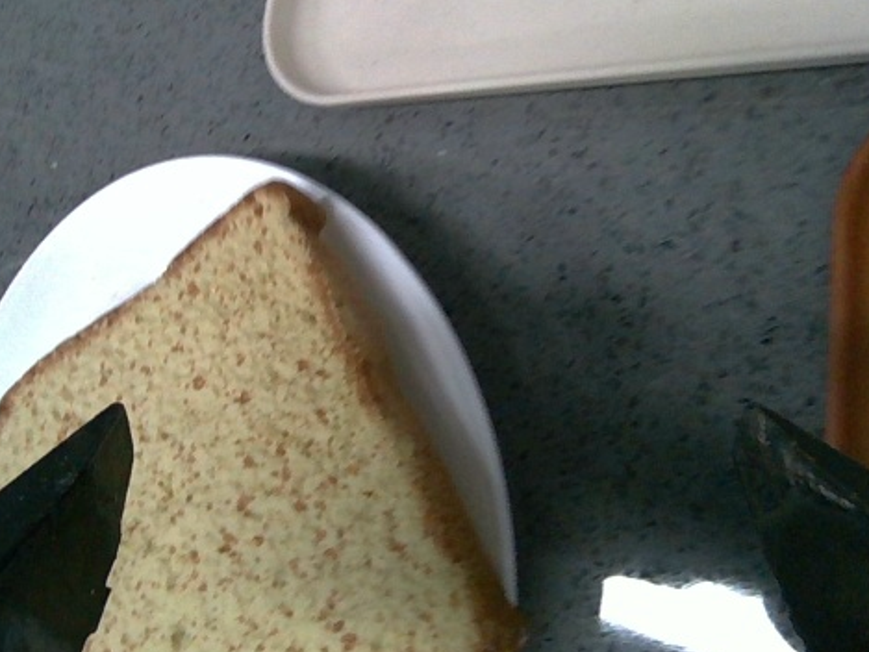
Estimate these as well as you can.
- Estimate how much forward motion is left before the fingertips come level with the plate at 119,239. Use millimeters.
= 147
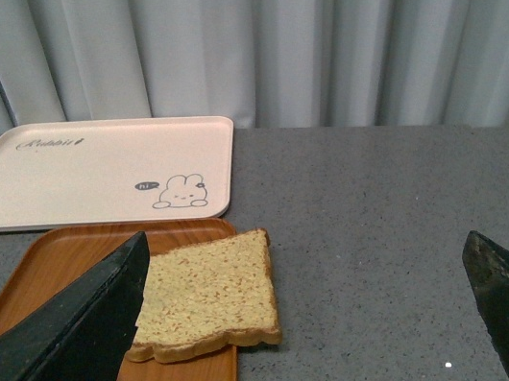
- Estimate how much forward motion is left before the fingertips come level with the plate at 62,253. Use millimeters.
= 226
